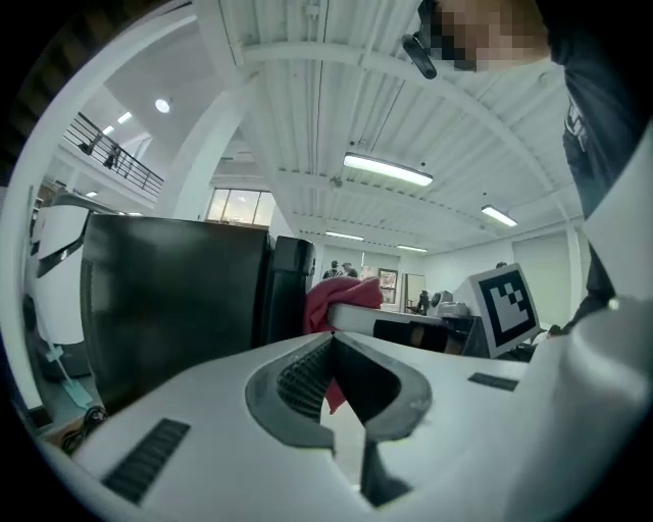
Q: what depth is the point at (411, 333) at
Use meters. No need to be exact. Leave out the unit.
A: 0.10
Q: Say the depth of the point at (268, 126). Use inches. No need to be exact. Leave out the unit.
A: 61
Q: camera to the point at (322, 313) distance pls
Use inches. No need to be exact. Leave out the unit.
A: 5
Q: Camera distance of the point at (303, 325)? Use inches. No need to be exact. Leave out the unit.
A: 5
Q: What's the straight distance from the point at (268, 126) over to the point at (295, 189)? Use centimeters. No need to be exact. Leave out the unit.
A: 155
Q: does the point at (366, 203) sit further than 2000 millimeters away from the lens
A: yes
